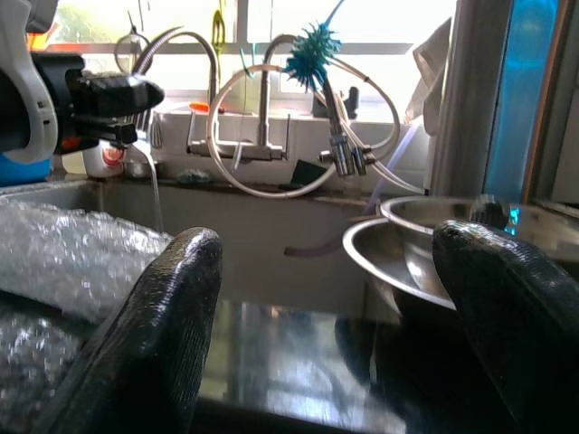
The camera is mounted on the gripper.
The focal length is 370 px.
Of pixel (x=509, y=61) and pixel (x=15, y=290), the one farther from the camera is pixel (x=509, y=61).
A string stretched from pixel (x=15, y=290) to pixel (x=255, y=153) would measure 50.4 cm.
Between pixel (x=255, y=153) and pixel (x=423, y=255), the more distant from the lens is pixel (x=255, y=153).
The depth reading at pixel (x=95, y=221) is 21.3 cm.
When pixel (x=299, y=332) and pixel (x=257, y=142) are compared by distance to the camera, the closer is pixel (x=299, y=332).
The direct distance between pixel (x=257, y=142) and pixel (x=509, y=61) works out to 41.4 cm.
